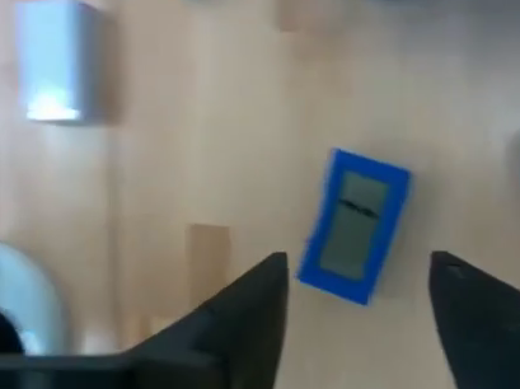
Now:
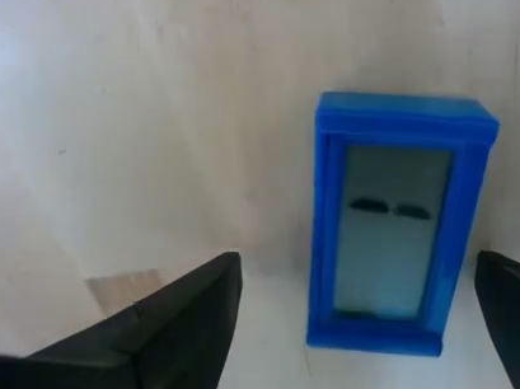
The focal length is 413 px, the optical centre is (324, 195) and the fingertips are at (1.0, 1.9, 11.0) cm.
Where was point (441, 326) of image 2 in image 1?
[371, 287]
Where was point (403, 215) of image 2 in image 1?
[363, 214]
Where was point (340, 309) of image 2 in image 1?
[322, 267]
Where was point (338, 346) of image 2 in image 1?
[316, 286]
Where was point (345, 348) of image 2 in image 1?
[319, 288]
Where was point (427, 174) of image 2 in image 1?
[377, 194]
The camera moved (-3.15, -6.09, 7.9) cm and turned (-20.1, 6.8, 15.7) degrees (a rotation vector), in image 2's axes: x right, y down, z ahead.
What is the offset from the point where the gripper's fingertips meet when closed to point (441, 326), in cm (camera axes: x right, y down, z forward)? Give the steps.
In image 1: (371, 287)
Lens distortion: small
With the camera's turn undone = (371, 287) rotated by (20.1, -6.8, -15.7) degrees = (325, 133)
Parallax in y = 133 - 326 = -193 px
Pixels from centre = 133 - 195 = -62 px
Depth = (focal length * move down - pixels from centre * move ahead) / parallax = (413 * (-6.09) - (-62) * 7.9) / (-193) = (-2515.17 - (-489.8)) / (-193) = -2025.37 / (-193) = 10.5 cm
Right of the camera = (x - centre x) * depth / focal length = (441 - 324) * 10.5 / 413 = 3.0 cm
Down from the camera = (y - centre y) * depth / focal length = (326 - 195) * 10.5 / 413 = 3.3 cm
Offset = (right, down, depth) - fingertips = (3.0, 3.3, 10.5) - (1.0, 1.9, 11.0) = (2.0, 1.4, -0.5) cm
Between the fingers? maybe
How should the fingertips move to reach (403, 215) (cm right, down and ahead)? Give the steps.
In image 1: (363, 214)
Lens distortion: small
With the camera's turn undone = (363, 214) rotated by (20.1, -6.8, -15.7) degrees = (298, 62)
Parallax in y = 62 - 215 = -153 px
Pixels from centre = 62 - 195 = -133 px
Depth = (focal length * move down - pixels from centre * move ahead) / parallax = (413 * (-6.09) - (-133) * 7.9) / (-153) = (-2515.17 - (-1050.7)) / (-153) = -1464.47 / (-153) = 9.6 cm
Right of the camera = (x - centre x) * depth / focal length = (403 - 324) * 9.6 / 413 = 1.8 cm
Down from the camera = (y - centre y) * depth / focal length = (215 - 195) * 9.6 / 413 = 0.5 cm
Offset = (right, down, depth) - fingertips = (1.8, 0.5, 9.6) - (1.0, 1.9, 11.0) = (0.8, -1.4, -1.4) cm
Between the fingers? no
